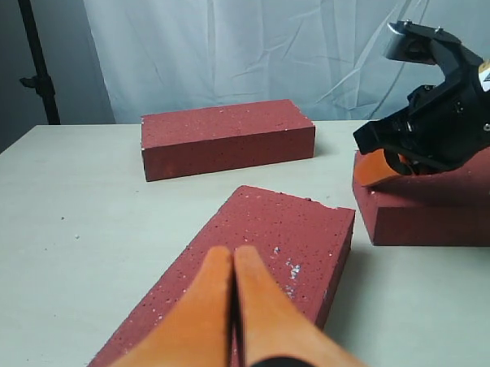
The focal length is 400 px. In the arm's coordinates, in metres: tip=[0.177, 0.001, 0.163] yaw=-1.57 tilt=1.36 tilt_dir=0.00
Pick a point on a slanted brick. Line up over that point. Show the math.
Slanted brick: pixel (294, 230)
Going straight down, the gripper lands: below the picture
Gap right in the picture ≈ 0.056 m
Gap up in the picture ≈ 0.188 m
Picture right, in the arm's axes = (cos(yaw), sin(yaw)) = (cos(-1.57), sin(-1.57)) = (0.001, -1.000)
Picture up, in the arm's axes = (-sin(yaw), cos(yaw)) = (1.000, 0.001)
Move = gap right × picture right + gap up × picture up = 0.056 × (0.001, -1.000) + 0.188 × (1.000, 0.001) = (0.188, -0.056) m
Target = tip + move = (0.177, 0.001) + (0.188, -0.056) = (0.365, -0.055) m
Length of the move = √(0.188² + (-0.056)²) = 0.196 m
Already lined up (within 0.02 m)? 0.196 ≥ 0.02, so no
